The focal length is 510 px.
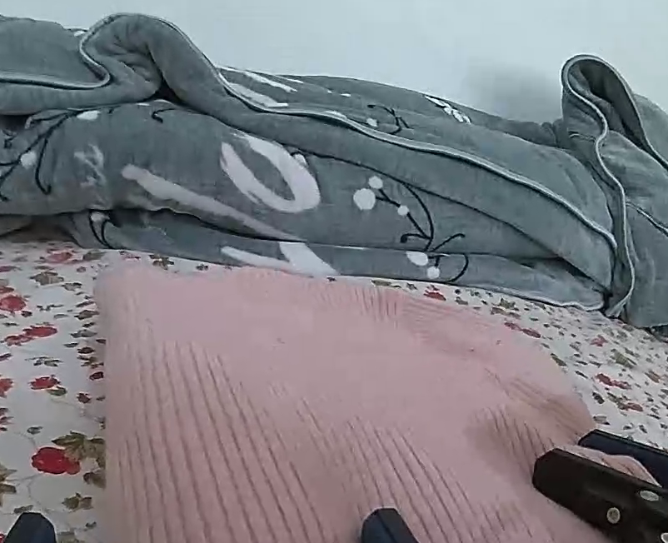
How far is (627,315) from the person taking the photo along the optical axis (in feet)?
1.962

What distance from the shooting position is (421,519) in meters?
0.121

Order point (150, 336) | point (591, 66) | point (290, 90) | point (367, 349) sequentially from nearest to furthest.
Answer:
point (150, 336) → point (367, 349) → point (290, 90) → point (591, 66)

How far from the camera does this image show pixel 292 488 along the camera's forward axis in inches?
4.67

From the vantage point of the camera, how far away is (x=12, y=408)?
7.38 inches

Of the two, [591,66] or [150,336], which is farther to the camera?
[591,66]

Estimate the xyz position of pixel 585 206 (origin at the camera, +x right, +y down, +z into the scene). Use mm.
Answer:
(312, -94, 579)

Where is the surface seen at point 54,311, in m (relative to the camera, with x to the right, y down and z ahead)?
(-0.183, 0.021, 0.303)

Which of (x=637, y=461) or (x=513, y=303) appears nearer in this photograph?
(x=637, y=461)

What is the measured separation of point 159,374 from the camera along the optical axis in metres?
0.151

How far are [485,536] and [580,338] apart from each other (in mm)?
421

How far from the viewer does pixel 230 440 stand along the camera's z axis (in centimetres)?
12.9

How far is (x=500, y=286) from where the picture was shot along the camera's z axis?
1.768 feet

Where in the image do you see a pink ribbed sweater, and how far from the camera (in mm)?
[298,409], 151 mm

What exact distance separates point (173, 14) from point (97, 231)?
1.444 feet

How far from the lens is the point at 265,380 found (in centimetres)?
16.1

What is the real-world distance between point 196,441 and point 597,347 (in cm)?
46.3

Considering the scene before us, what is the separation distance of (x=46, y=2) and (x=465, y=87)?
2.231 ft
